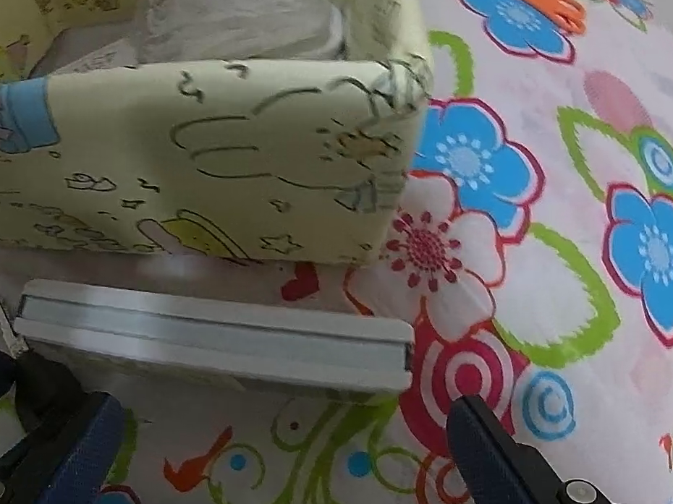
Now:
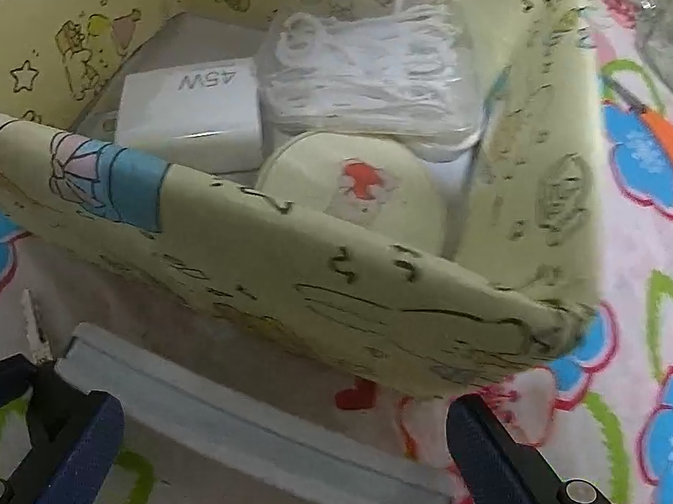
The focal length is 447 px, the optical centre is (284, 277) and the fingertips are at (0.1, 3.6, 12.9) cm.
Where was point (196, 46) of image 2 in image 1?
[83, 51]
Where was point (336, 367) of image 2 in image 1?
[268, 257]
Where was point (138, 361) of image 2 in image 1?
[86, 297]
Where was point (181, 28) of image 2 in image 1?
[66, 42]
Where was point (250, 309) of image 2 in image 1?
[163, 210]
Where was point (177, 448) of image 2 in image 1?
[147, 380]
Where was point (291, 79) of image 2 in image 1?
[162, 41]
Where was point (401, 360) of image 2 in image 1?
[304, 204]
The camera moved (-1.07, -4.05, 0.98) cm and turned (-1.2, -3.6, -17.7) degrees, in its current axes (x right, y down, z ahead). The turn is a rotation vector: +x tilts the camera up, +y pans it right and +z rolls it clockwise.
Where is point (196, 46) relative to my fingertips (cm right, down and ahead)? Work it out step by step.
In image 1: (83, 51)
Lens distortion: too large to triangulate
Depth: about 20.4 cm
Right of the camera: about -4.5 cm
Down from the camera: about -11.9 cm
Offset = (right, down, depth) - fingertips = (-4.5, -11.9, 20.4) - (0.1, 3.6, 12.9) = (-4.6, -15.5, 7.5) cm
Is that point where the fingertips would close? no
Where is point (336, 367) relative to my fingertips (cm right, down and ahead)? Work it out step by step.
In image 1: (268, 257)
Lens distortion: small
Corrected for the turn = (268, 257) rotated by (1.2, 3.6, 17.7) degrees = (304, 248)
Shift in y = 248 - 367 = -119 px
Pixels from centre = 248 - 277 = -29 px
Depth = (focal length * move down - pixels from centre * move ahead) / shift = (447 * (-4.05) - (-29) * 0.98) / (-119) = (-1810.35 - (-28.42)) / (-119) = -1781.93 / (-119) = 15.0 cm
Right of the camera = (x - centre x) * depth / focal length = (336 - 284) * 15.0 / 447 = 1.7 cm
Down from the camera = (y - centre y) * depth / focal length = (367 - 277) * 15.0 / 447 = 3.0 cm
Offset = (right, down, depth) - fingertips = (1.7, 3.0, 15.0) - (0.1, 3.6, 12.9) = (1.6, -0.6, 2.1) cm
Is that point where the fingertips would close? no
